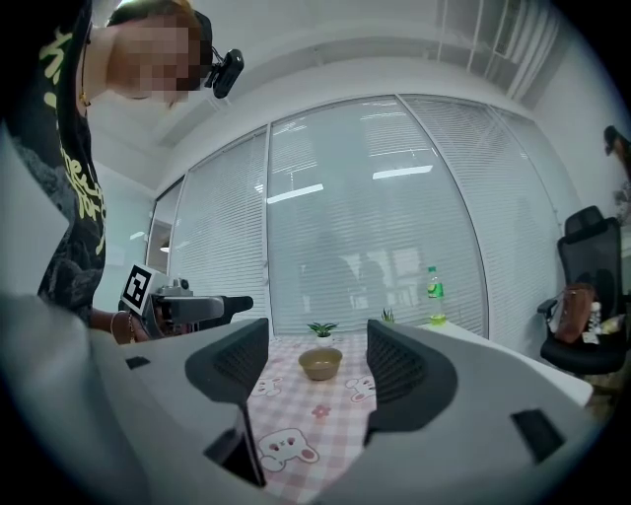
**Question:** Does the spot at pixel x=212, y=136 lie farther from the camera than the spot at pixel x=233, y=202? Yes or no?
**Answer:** yes

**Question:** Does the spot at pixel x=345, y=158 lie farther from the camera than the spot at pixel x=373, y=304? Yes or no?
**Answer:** yes

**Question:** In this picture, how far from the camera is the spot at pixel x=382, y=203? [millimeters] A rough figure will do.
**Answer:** 691 millimetres

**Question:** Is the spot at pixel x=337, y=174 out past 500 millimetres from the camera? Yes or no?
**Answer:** yes

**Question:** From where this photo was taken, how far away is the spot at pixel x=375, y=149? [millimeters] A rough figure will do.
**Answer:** 751 millimetres

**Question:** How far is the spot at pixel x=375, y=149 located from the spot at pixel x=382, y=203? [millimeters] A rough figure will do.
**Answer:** 372 millimetres

